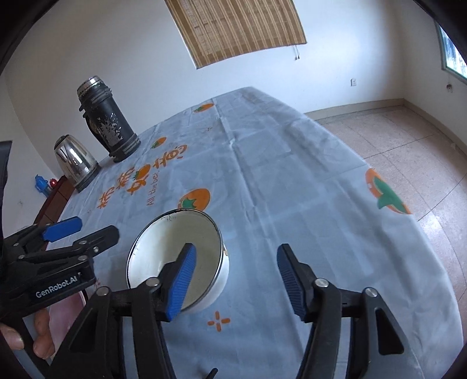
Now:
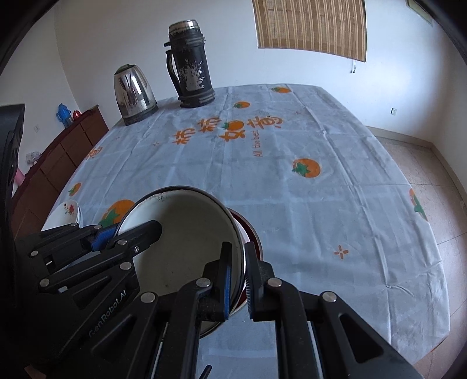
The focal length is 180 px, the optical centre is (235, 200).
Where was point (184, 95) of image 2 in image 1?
[111, 151]
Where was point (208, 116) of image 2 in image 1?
[128, 167]
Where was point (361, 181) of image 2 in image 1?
[271, 194]
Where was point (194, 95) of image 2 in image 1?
[118, 149]
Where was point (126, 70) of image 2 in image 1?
[61, 142]
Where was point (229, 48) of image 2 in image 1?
[169, 78]
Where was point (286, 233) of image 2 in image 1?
hidden
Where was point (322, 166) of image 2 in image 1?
[214, 193]
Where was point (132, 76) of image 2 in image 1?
[68, 147]
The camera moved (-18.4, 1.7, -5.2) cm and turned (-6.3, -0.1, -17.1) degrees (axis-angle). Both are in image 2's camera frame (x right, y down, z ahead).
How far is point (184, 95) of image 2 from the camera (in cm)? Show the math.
Match in image 1: (111, 151)
Lens distortion: too large to triangulate
Depth ≈ 53.5 cm
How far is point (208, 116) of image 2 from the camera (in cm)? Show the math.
Match in image 1: (128, 167)
Lens distortion: too large to triangulate
Depth ≈ 48.9 cm
